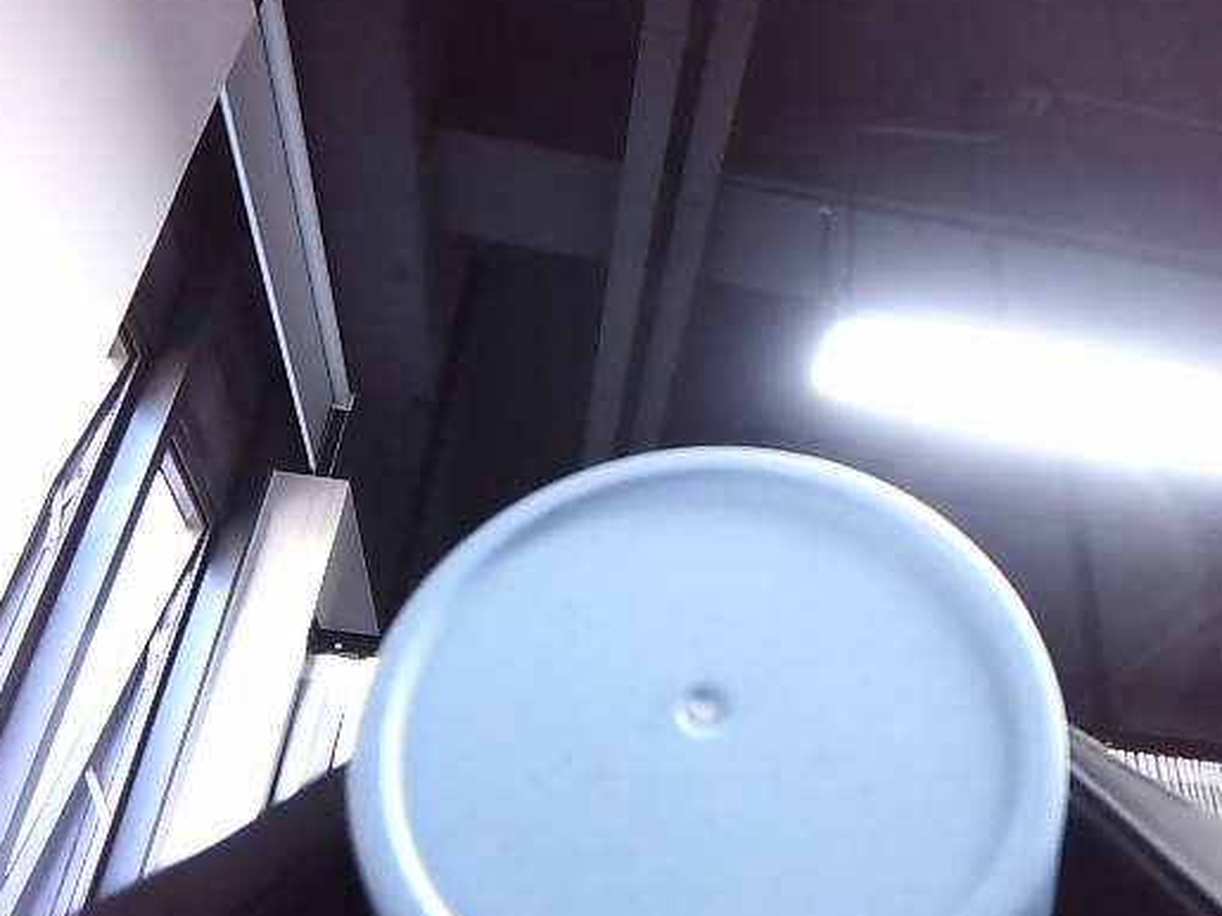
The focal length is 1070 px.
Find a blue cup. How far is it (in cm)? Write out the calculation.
Position in the image: (705, 755)
Edge pixels: (349, 765), (1068, 765)
Size in pixels = 1068 - 349 = 719 px
True size ≈ 6.3 cm
Depth = focal length * true size / size in pixels = 1070 * 6.3 / 719 = 9.4 cm
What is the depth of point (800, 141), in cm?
252.6
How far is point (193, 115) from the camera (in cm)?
177.7
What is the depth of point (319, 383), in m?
2.881
